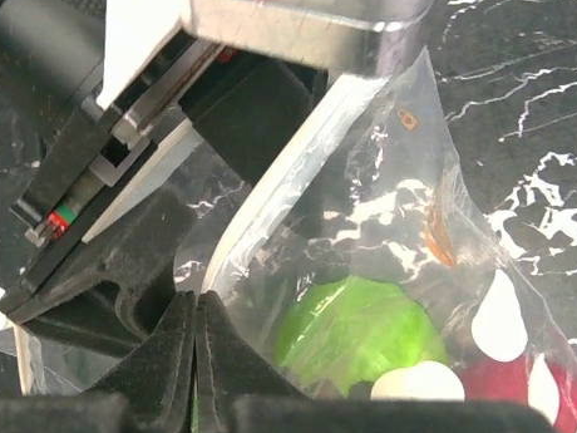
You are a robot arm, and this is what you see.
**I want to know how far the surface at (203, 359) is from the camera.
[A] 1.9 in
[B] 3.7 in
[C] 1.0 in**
B

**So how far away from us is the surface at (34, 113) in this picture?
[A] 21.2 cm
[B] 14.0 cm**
B

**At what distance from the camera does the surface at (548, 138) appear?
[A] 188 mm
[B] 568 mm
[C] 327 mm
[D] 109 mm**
C

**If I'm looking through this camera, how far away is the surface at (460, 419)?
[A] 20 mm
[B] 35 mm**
B

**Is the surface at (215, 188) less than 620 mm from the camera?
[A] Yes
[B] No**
A

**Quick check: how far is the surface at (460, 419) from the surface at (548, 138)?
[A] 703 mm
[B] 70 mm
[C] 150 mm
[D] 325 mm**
D

